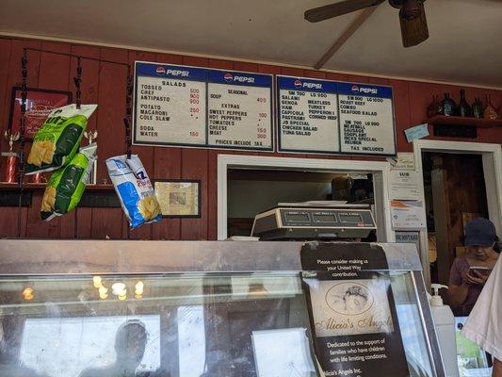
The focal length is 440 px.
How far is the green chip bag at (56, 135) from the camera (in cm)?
109.3
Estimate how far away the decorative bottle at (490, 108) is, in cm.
360.7
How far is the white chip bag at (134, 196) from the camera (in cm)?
113.5
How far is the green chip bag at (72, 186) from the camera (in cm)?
109.1
